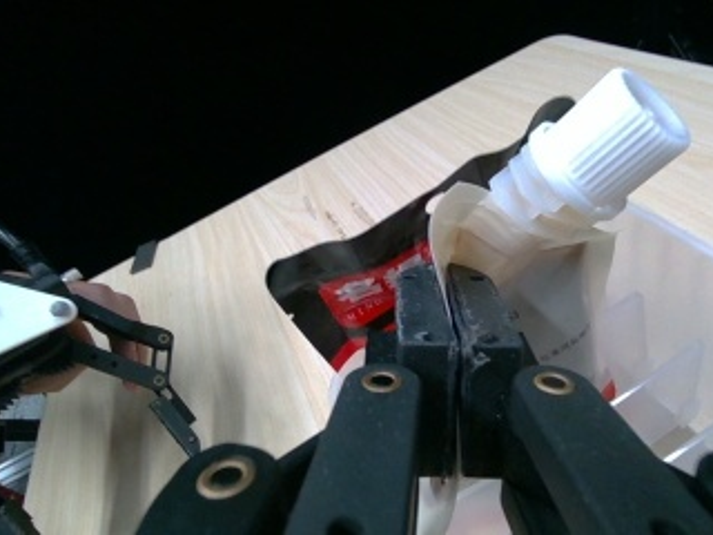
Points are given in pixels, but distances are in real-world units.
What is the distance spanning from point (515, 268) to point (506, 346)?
0.04m

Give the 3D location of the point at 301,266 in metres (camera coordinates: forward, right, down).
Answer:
(0.148, -0.016, 0.000)

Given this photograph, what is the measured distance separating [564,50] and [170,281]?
1.515ft

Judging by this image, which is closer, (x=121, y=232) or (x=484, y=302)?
(x=484, y=302)

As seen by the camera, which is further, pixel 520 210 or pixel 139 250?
pixel 139 250

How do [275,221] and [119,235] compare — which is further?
[119,235]

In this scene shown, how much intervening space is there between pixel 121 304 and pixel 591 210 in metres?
0.28

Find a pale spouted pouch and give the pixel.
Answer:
(551,261)

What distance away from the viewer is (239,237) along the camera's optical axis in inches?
18.11

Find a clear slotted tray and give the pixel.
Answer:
[705, 324]

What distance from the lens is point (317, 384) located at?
0.977 ft

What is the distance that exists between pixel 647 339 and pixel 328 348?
0.447ft

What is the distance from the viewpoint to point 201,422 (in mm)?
312

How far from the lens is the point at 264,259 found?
0.42 meters

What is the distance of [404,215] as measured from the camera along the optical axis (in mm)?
147

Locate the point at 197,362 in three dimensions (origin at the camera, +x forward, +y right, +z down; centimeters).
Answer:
(35.4, -11.3, 6.8)

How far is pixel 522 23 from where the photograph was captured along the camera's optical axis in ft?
3.48

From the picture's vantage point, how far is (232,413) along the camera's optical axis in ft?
1.01

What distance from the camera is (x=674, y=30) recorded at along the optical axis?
1.15m
